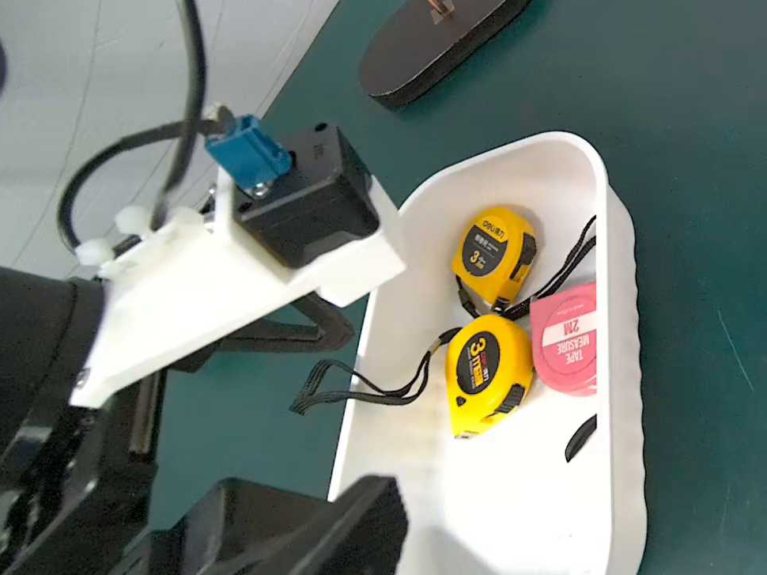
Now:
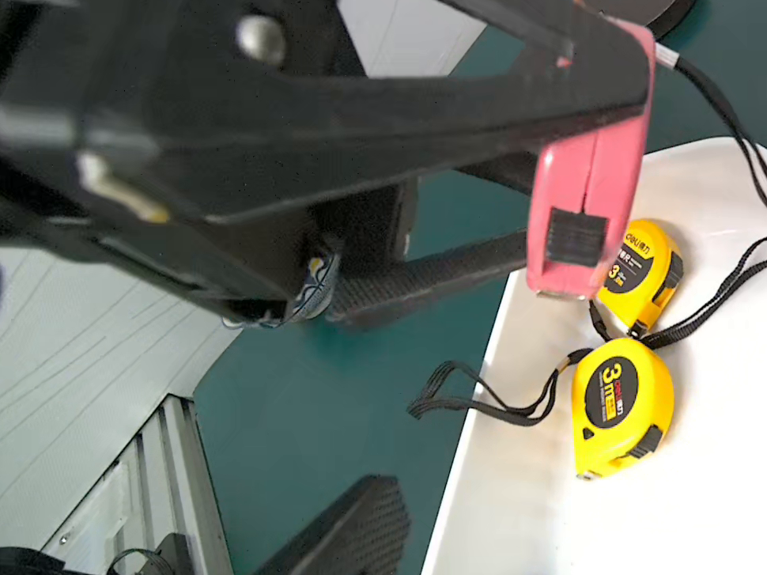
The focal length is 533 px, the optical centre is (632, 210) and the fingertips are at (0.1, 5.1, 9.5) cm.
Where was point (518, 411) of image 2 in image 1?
[393, 393]
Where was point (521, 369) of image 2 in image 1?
[393, 357]
